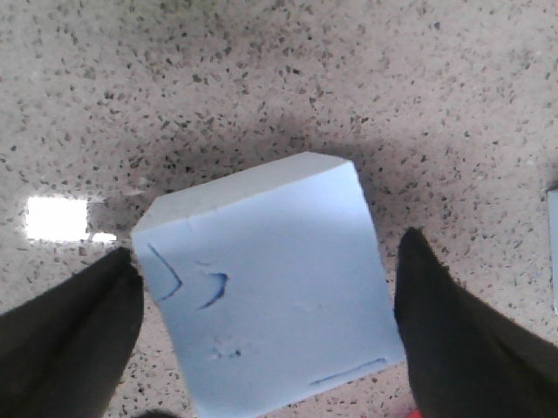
- nearest pick (point 363,278, point 434,185): point 363,278
- camera-nearest of point 256,280 and point 257,51: point 256,280
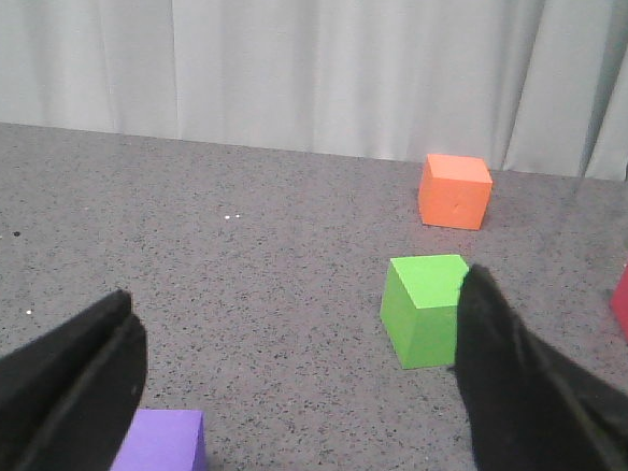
- nearest pick (point 359,423, point 209,331): point 359,423
- camera-nearest of point 602,284 and point 198,400: point 198,400
